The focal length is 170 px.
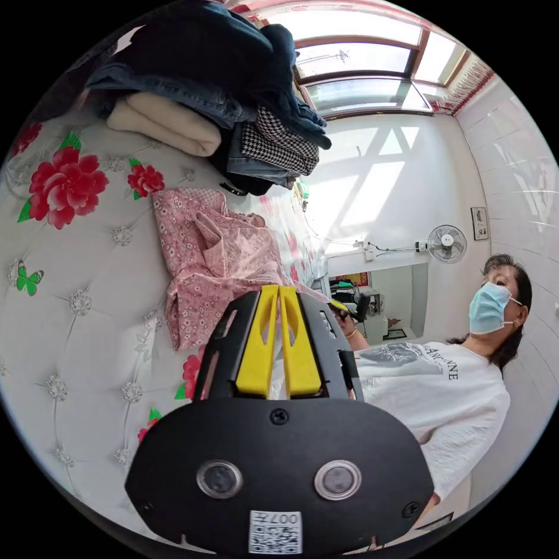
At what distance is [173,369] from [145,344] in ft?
0.252

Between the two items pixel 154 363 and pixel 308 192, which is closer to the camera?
pixel 154 363

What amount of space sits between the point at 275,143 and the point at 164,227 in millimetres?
399

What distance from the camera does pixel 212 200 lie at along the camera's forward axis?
0.395 metres

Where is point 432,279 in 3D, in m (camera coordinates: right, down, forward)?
(2.270, -0.027, 1.880)

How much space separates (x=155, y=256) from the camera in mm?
281

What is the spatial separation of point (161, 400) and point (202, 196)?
45.5 cm

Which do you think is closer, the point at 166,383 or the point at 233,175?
the point at 166,383

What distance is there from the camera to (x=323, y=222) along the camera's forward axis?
2.204 meters

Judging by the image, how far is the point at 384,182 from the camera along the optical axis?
175.3 cm

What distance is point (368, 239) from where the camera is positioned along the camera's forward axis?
2061 millimetres

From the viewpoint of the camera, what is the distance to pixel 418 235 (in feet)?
5.868

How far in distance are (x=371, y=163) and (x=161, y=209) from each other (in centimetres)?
248.1

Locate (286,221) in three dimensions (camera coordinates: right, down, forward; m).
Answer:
(0.053, -0.441, 1.242)

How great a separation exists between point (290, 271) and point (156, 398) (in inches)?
37.94

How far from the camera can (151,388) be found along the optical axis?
0.690ft

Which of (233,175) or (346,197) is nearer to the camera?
(233,175)

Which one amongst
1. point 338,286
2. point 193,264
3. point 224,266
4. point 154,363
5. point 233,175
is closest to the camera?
point 154,363

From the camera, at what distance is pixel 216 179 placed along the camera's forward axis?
19.55 inches

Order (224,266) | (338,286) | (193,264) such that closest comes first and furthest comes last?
(193,264) → (224,266) → (338,286)

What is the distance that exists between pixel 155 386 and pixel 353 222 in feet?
7.912

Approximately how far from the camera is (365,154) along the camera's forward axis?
1.704m

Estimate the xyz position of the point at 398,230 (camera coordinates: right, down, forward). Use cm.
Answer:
(159.8, -67.5, 187.8)
